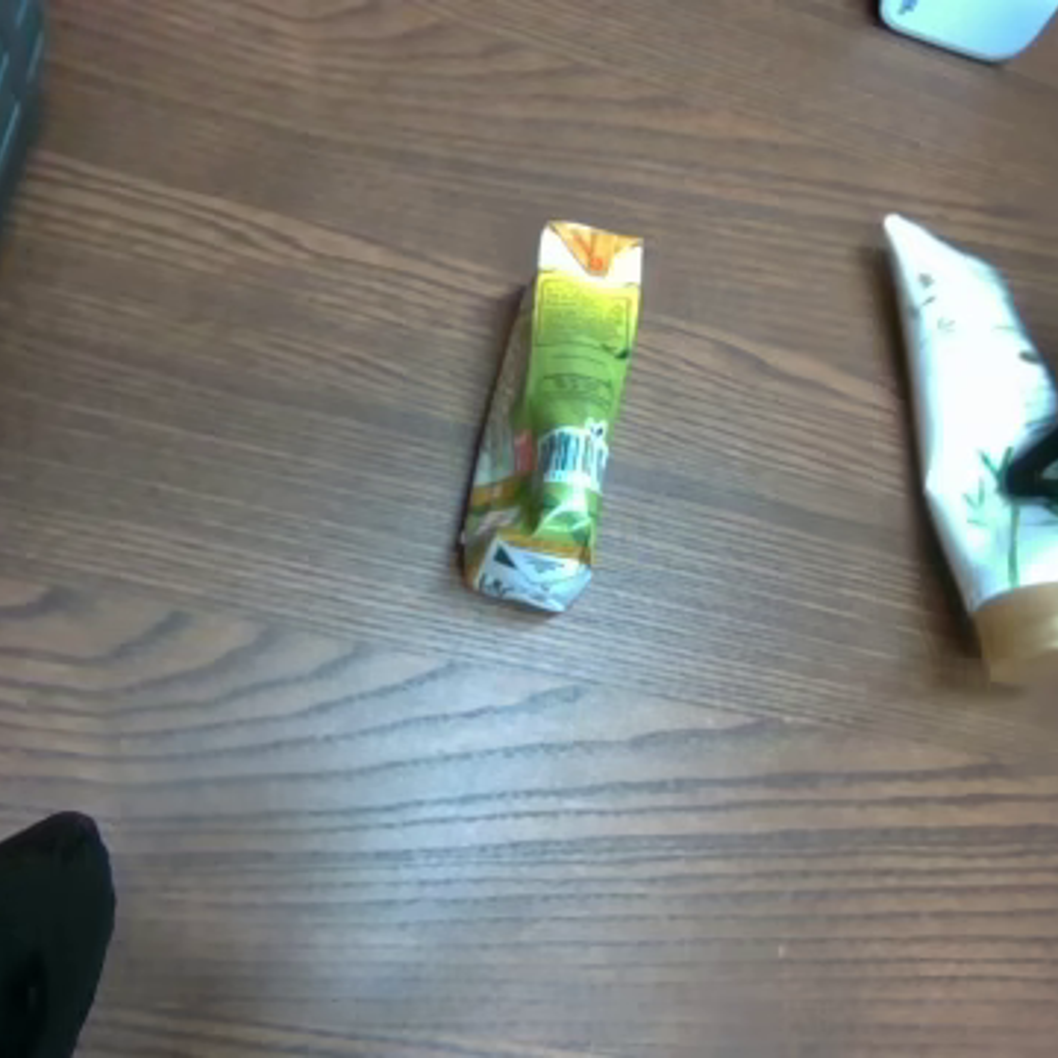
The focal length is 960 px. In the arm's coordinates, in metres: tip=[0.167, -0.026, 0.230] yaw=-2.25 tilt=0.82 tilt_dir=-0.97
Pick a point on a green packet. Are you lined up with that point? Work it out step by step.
Green packet: at (536, 501)
Going straight down, the gripper lands at: (376, 853)
Offset right in the image ≈ 0.037 m
Offset up in the image ≈ 0.108 m
Image right, in the arm's axes = (cos(yaw), sin(yaw)) = (cos(-2.25), sin(-2.25)) = (-0.628, -0.778)
Image up, in the arm's axes = (-sin(yaw), cos(yaw)) = (0.778, -0.628)
Move = offset right × image right + offset up × image up = 0.037 × (-0.628, -0.778) + 0.108 × (0.778, -0.628) = (0.061, -0.097) m
New position = tip + move = (0.167, -0.026) + (0.061, -0.097) = (0.228, -0.123) m
Length of the move = √(0.061² + (-0.097)²) = 0.115 m
Lined up (within 0.02 m)? 0.115 ≥ 0.02, so no
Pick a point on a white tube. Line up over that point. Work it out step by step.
White tube: at (1024, 553)
Going straight down, the gripper lands at: (376, 853)
Offset right in the image ≈ 0.235 m
Offset up in the image ≈ 0.111 m
Image right, in the arm's axes = (cos(yaw), sin(yaw)) = (cos(-2.25), sin(-2.25)) = (-0.628, -0.778)
Image up, in the arm's axes = (-sin(yaw), cos(yaw)) = (0.778, -0.628)
Move = offset right × image right + offset up × image up = 0.235 × (-0.628, -0.778) + 0.111 × (0.778, -0.628) = (-0.061, -0.253) m
New position = tip + move = (0.167, -0.026) + (-0.061, -0.253) = (0.106, -0.279) m
Length of the move = √((-0.061)² + (-0.253)²) = 0.260 m
Lined up before the move (within 0.02 m)? 0.260 ≥ 0.02, so no
